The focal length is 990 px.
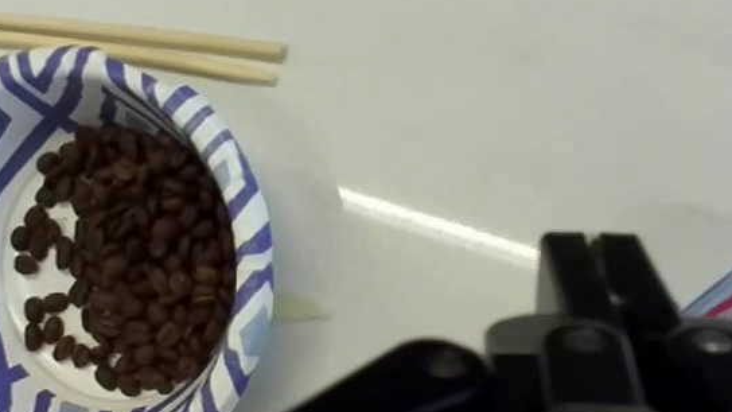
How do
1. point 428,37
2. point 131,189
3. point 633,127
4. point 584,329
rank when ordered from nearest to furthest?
point 584,329 → point 633,127 → point 428,37 → point 131,189

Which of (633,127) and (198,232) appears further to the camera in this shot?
(198,232)

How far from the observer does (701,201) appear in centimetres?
30.6

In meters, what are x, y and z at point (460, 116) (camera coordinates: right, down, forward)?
(0.032, -0.030, 0.333)

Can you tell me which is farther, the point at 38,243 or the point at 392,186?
the point at 38,243

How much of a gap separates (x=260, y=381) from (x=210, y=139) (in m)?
0.10

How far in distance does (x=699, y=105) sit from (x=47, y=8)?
0.808ft

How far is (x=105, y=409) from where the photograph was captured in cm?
36.8

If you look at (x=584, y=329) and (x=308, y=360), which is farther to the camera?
(x=308, y=360)

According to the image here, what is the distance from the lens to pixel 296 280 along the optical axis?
35.5 cm

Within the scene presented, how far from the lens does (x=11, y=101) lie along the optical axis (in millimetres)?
357

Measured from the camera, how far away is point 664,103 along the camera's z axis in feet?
1.01

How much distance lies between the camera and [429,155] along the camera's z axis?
13.26 inches

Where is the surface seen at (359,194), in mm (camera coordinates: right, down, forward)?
(-2, -4, 346)

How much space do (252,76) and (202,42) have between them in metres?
0.02

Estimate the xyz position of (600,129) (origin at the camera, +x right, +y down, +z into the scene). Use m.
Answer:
(0.076, -0.025, 0.316)

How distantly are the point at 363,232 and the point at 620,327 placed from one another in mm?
213

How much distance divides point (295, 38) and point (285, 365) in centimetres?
11.7

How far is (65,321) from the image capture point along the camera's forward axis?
382 mm

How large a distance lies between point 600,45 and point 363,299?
0.387 feet

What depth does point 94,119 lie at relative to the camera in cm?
36.9

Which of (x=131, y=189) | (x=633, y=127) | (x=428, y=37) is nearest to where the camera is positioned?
(x=633, y=127)

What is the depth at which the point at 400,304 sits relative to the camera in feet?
1.12
